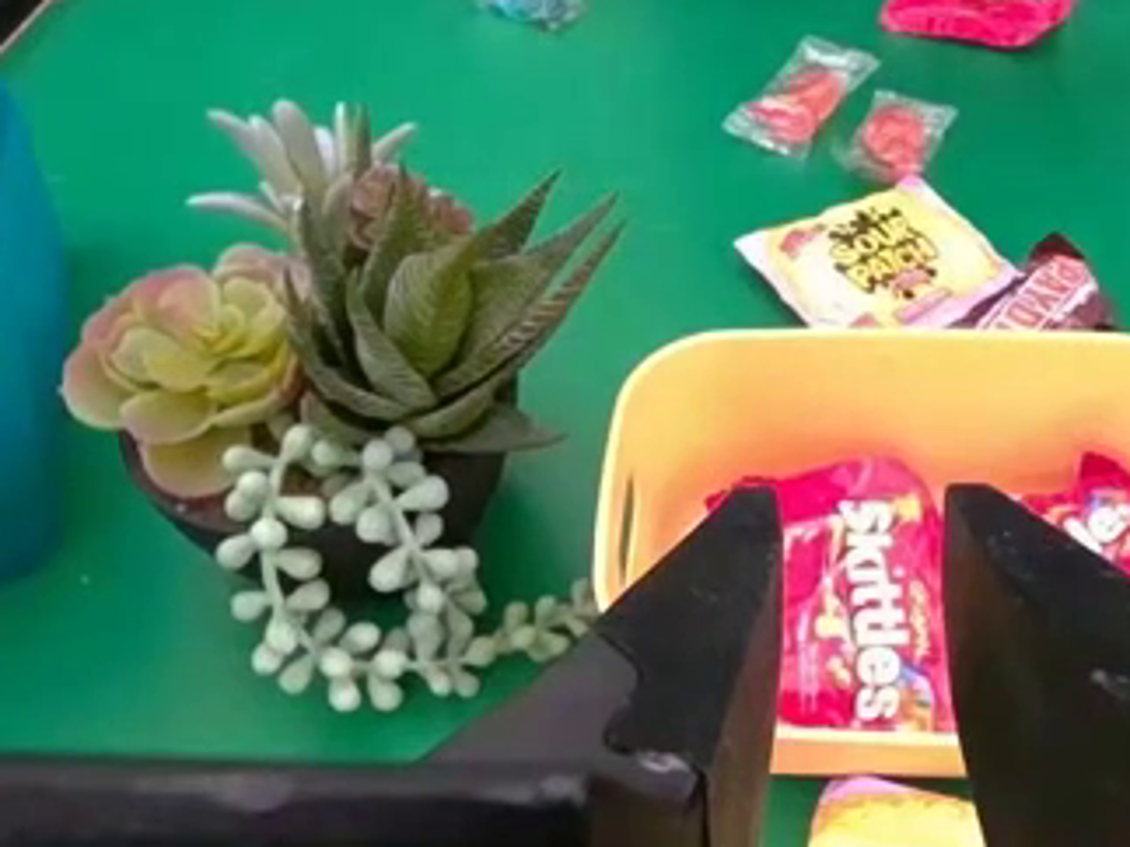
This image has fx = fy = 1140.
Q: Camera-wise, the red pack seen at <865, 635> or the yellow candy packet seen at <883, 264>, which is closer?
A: The red pack
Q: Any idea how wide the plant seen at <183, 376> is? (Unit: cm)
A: 5.9 centimeters
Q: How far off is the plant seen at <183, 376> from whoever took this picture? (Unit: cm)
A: 27.0 centimeters
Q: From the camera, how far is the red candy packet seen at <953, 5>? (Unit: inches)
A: 21.4 inches
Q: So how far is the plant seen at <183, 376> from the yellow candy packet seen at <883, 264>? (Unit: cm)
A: 22.9 centimeters
